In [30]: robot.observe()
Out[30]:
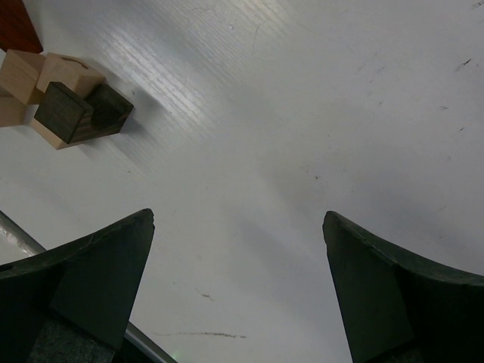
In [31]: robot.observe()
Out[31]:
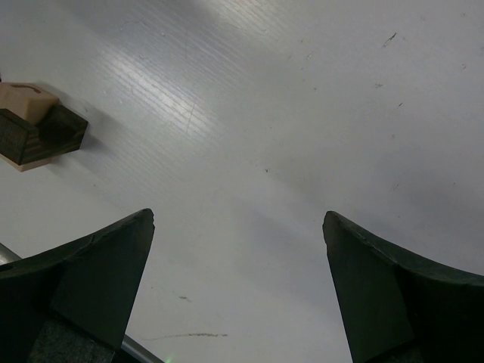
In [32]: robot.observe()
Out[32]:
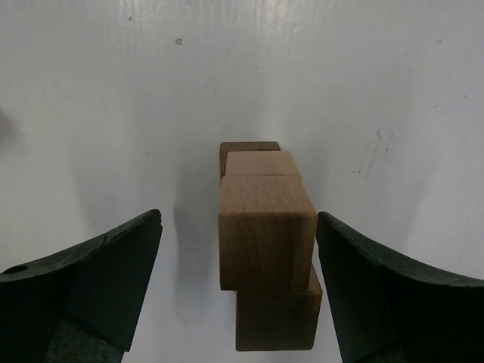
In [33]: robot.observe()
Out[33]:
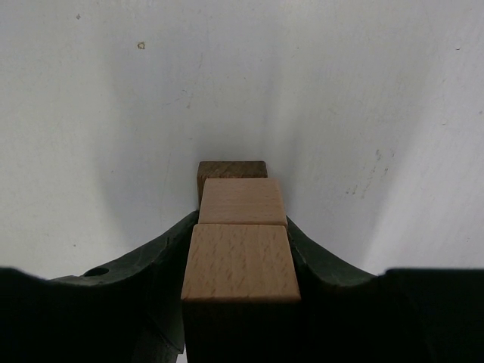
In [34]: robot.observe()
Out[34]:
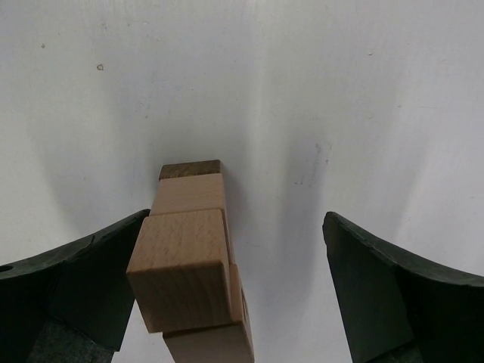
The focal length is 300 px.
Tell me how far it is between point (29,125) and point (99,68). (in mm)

Around 44 millimeters.

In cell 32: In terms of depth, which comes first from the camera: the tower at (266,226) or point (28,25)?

The tower at (266,226).

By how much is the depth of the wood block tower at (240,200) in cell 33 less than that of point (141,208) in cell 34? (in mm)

56 millimeters.

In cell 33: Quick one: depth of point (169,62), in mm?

Around 113 millimeters.

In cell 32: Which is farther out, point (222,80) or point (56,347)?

Point (222,80).

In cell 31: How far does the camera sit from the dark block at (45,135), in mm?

Around 235 millimeters.

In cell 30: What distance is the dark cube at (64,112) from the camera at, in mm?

Around 192 millimeters.

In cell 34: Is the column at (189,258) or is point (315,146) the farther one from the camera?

Point (315,146).

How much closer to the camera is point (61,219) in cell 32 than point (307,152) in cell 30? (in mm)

60 millimeters.

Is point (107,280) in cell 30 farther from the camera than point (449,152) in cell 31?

No.

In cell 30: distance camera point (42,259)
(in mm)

Around 85 millimeters.

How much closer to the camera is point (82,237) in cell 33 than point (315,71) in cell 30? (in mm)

59 millimeters.

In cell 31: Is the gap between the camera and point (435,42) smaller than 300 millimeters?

Yes.

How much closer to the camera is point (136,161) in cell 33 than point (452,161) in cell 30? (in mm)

80 millimeters.

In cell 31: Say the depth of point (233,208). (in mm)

Around 251 millimeters.

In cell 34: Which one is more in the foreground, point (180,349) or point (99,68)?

Point (180,349).

